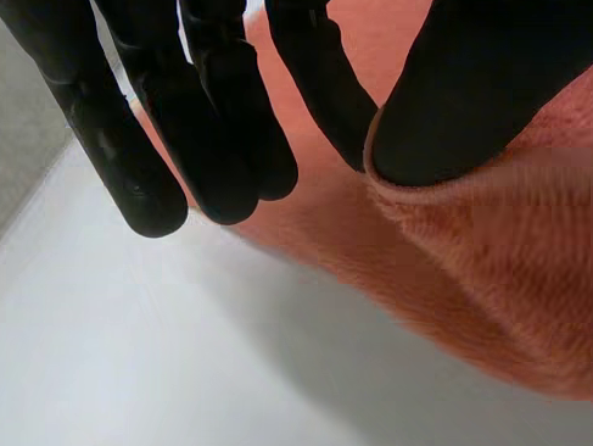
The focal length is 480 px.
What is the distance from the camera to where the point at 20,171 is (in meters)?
0.575

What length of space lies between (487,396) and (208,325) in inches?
5.21

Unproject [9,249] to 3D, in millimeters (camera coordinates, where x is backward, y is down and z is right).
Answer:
(-519, 29, -321)

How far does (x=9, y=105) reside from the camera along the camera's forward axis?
0.552 meters

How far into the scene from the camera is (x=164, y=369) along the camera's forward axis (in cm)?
23.0

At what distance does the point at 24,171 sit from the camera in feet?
1.896

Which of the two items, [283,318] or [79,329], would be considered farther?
[79,329]

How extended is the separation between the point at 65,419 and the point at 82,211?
0.722ft

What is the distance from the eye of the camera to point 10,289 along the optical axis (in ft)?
1.449

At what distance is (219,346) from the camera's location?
0.215 metres

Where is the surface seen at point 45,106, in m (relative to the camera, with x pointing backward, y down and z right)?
(-0.577, -0.143, -0.309)

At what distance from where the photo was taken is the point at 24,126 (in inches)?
22.33

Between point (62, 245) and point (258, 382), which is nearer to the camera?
point (258, 382)

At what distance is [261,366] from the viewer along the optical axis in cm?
19.4

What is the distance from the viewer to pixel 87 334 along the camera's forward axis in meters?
0.297

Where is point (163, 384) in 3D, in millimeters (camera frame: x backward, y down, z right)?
(-225, 77, -64)

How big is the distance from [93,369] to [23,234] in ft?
1.030

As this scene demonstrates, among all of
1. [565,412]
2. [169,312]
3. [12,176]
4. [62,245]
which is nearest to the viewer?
[565,412]

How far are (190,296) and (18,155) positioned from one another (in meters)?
0.444

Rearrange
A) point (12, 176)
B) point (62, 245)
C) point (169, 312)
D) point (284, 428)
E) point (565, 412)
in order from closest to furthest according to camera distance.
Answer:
point (565, 412) < point (284, 428) < point (169, 312) < point (62, 245) < point (12, 176)

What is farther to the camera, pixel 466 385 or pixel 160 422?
pixel 160 422

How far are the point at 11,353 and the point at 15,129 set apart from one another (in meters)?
0.318

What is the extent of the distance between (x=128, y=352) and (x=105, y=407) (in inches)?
1.17
